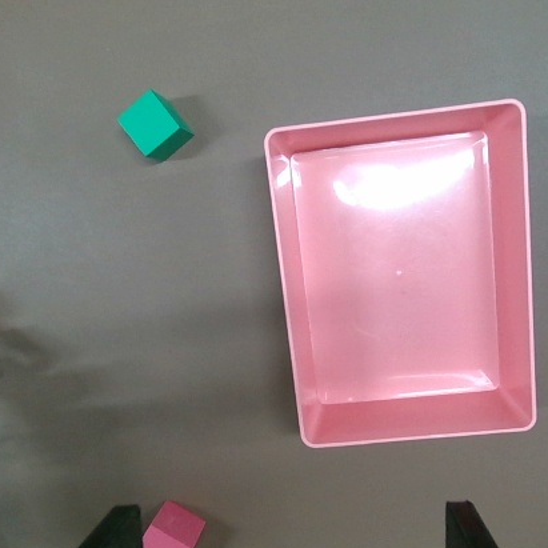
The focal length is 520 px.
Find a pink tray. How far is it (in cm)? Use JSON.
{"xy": [400, 210], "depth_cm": 58.3}
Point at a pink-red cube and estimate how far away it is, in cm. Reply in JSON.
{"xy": [170, 540], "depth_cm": 62.0}
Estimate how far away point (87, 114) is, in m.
0.58
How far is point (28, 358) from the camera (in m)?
0.65
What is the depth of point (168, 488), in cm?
67.2
